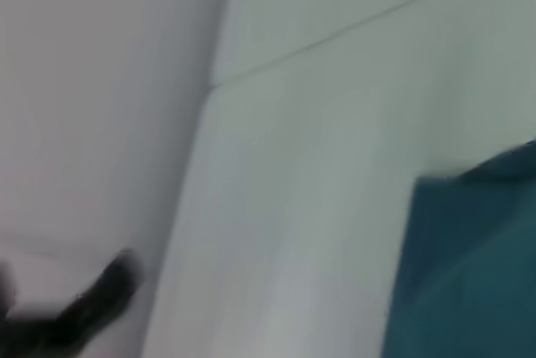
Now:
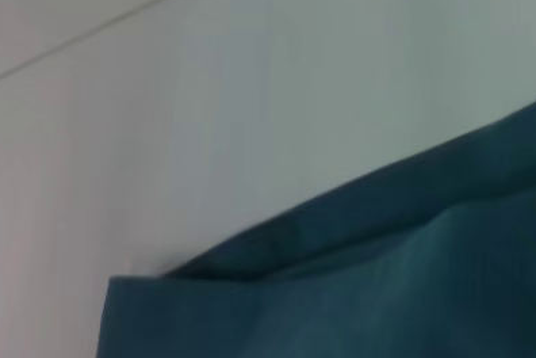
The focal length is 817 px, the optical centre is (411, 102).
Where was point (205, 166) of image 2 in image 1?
[466, 113]
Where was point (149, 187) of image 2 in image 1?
[428, 127]
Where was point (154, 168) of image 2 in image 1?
[431, 114]
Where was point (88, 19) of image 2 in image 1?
[384, 4]
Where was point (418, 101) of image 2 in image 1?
out of view
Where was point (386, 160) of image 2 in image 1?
out of view
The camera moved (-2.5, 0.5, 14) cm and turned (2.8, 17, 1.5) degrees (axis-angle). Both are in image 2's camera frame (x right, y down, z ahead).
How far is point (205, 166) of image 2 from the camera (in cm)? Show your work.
Match in image 1: (466, 113)
Lens distortion: small
With the camera's turn undone = (466, 113) rotated by (-2.8, -17, -1.5) degrees = (221, 156)
Shift in x = 221 − 205 = 16 px
Pixels from centre = 221 − 411 = -190 px
Depth = (focal length × move right − pixels from centre × move ahead) / shift = (817 × (-2.5) − (-190) × 14) / 16 = (-2042.5 − (-2660)) / 16 = 617.5 / 16 = 38.6 cm
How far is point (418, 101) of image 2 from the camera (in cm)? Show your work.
Match in image 1: out of view, so can't triangulate
Depth by eye ≈ 31.2 cm
